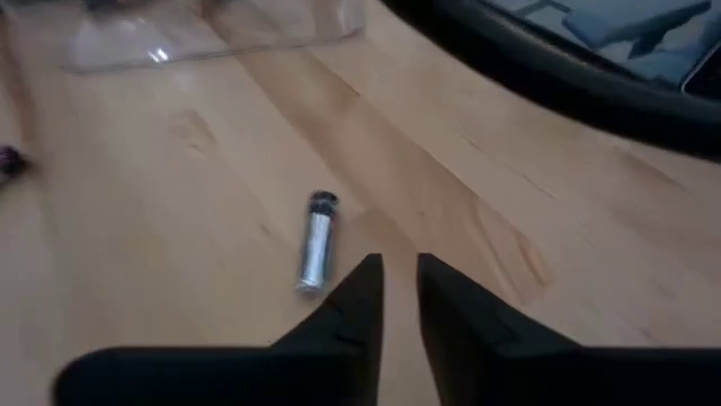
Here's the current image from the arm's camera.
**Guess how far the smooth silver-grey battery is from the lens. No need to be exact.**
The camera is 16 centimeters from the smooth silver-grey battery.

